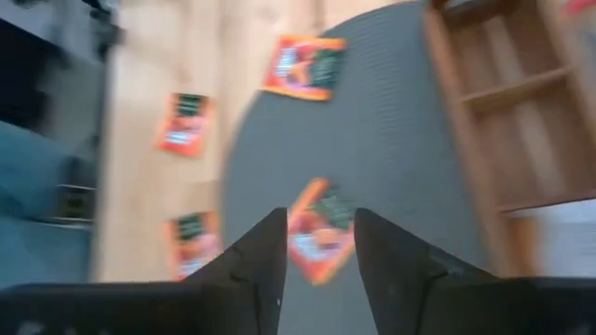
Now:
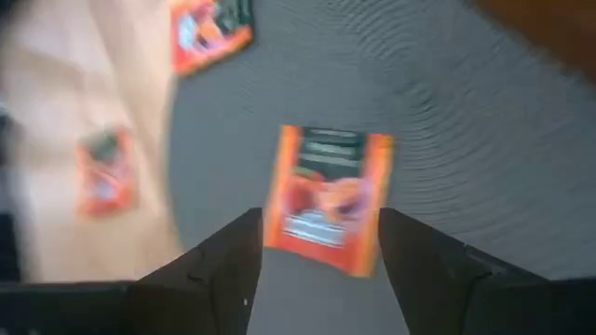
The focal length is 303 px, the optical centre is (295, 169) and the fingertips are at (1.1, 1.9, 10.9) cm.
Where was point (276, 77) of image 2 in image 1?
[328, 137]
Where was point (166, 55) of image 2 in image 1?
[261, 68]
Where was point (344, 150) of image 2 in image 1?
[345, 207]
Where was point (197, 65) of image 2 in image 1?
[279, 92]
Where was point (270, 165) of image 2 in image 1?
[298, 193]
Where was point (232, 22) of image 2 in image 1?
[321, 80]
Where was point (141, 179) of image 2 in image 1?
[209, 140]
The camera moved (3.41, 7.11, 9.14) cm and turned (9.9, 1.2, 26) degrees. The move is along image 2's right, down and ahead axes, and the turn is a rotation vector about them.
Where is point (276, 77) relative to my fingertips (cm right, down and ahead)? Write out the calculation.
Match in image 1: (328, 137)
Lens distortion: small
With the camera's turn undone = (328, 137) rotated by (-9.9, -1.2, -26) degrees = (316, 178)
Parallax in y = 178 - 77 = 101 px
Pixels from centre = 178 - 169 = 9 px
Depth = (focal length × move down - pixels from centre × move ahead) / parallax = (303 × 7.11 - 9 × 9.14) / 101 = (2154.33 - 82.26) / 101 = 2072.07 / 101 = 20.5 cm
Right of the camera = (x - centre x) × depth / focal length = (276 - 295) × 20.5 / 303 = -1.3 cm
Down from the camera = (y - centre y) × depth / focal length = (77 - 169) × 20.5 / 303 = -6.2 cm
From the fingertips = (right, down, depth) - fingertips = (-1.3, -6.2, 20.5) - (1.1, 1.9, 10.9) = (-2.4, -8.1, 9.6) cm
Between the fingers? no
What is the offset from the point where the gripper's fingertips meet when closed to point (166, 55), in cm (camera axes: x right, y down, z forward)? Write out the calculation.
Match in image 1: (261, 68)
Lens distortion: small
With the camera's turn undone = (261, 68) rotated by (-9.9, -1.2, -26) degrees = (228, 147)
Parallax in y = 147 - 55 = 92 px
Pixels from centre = 147 - 169 = -22 px
Depth = (focal length × move down - pixels from centre × move ahead) / parallax = (303 × 7.11 - (-22) × 9.14) / 92 = (2154.33 - (-201.08)) / 92 = 2355.41 / 92 = 25.6 cm
Right of the camera ≈ -11.0 cm
Down from the camera ≈ -9.7 cm
From the fingertips = (right, down, depth) - fingertips = (-11.0, -9.7, 25.6) - (1.1, 1.9, 10.9) = (-12.1, -11.6, 14.7) cm
Between the fingers? no
